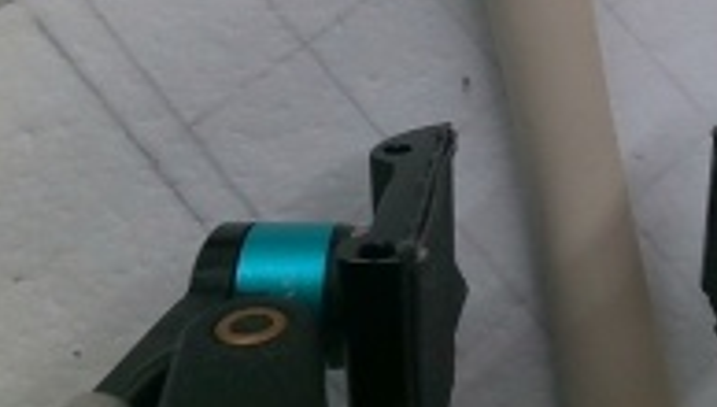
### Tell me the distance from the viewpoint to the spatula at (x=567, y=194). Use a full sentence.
The picture puts the spatula at (x=567, y=194) at a depth of 10.2 centimetres.

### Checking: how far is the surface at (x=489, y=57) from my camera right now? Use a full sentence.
The estimated depth of the surface at (x=489, y=57) from the camera is 11.7 centimetres.

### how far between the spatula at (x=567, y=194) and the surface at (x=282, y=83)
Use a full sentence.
The surface at (x=282, y=83) lies at a distance from the spatula at (x=567, y=194) of about 4.4 centimetres.

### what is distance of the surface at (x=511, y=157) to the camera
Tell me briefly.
The surface at (x=511, y=157) sits 11.0 centimetres from the camera.

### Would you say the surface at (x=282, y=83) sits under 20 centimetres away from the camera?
yes

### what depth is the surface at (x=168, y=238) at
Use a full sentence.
The distance between the lens and the surface at (x=168, y=238) is 11.5 centimetres.

